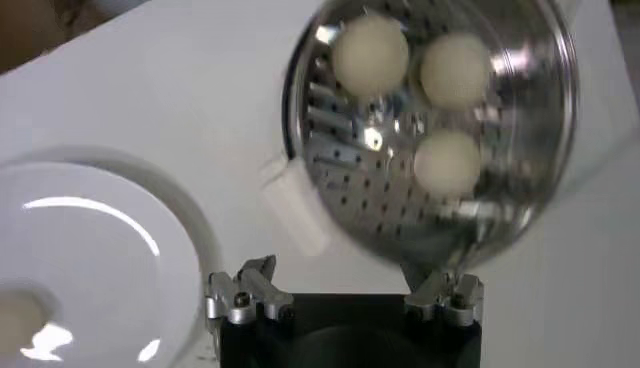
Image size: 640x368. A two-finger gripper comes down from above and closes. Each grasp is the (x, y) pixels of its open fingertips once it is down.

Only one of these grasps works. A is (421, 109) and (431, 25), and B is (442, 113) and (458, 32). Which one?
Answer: B

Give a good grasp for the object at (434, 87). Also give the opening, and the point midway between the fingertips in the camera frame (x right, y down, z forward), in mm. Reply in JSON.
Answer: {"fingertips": [[441, 32], [459, 115]], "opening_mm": 90, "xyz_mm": [137, -120, 353]}

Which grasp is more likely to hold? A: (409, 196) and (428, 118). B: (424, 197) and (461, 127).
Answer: B

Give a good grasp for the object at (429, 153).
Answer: [[436, 203], [449, 122]]

